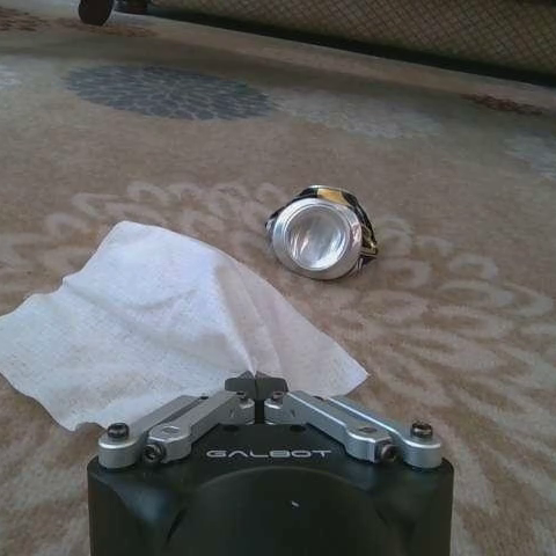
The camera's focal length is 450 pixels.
**Compared to 1.8 inches, is the silvery can wider? Yes or no?**
Yes.

**Tell me which of the silvery can and the white napkin is more distant from the lens.**
The more distant is the silvery can.

